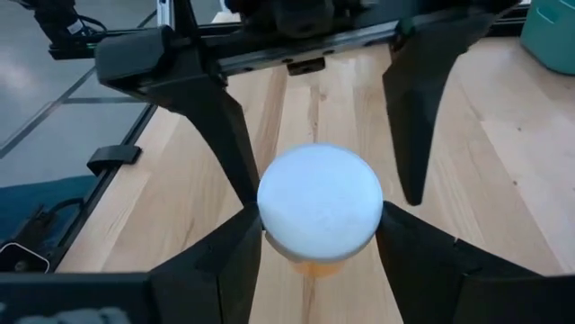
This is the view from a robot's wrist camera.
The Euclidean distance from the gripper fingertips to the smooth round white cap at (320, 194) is 0.010 m.
